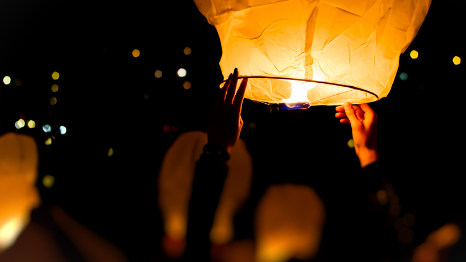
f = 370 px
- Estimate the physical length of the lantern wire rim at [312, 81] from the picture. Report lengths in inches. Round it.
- Roughly 14 inches at its longest.
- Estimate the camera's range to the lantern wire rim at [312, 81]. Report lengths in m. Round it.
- I'd say 0.81 metres.
